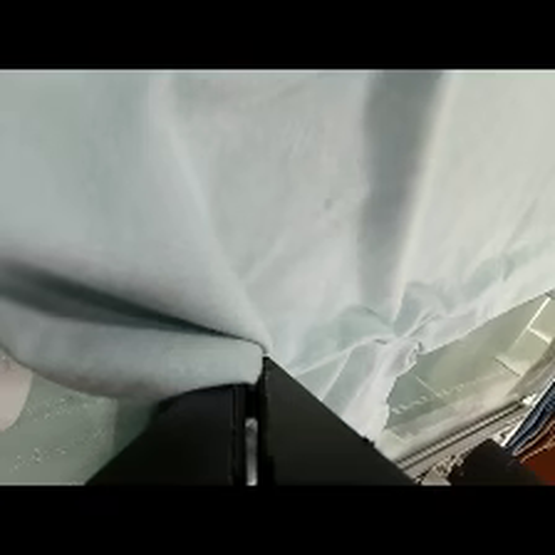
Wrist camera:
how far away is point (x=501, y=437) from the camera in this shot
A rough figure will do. 0.69 meters
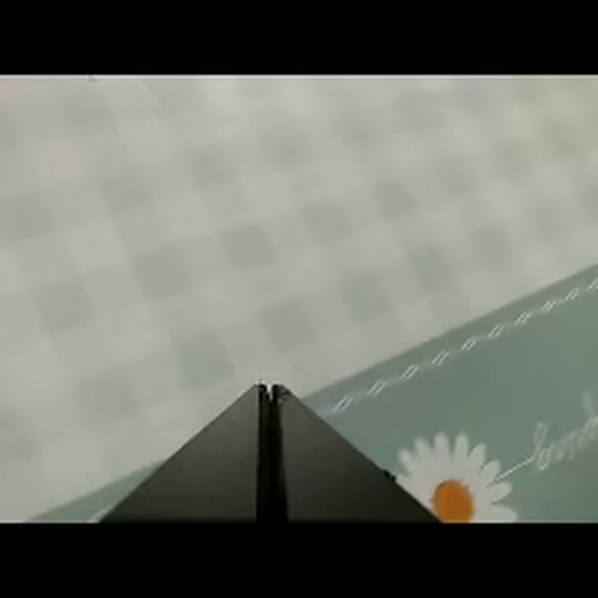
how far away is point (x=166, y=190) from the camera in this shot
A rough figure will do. 0.51 meters
